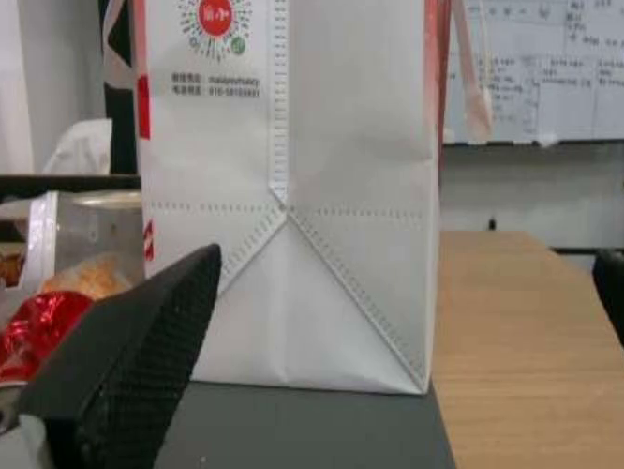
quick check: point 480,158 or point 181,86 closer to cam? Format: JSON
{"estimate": "point 181,86"}
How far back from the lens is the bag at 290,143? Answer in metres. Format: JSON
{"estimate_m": 0.30}
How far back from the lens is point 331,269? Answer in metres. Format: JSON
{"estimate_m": 0.31}
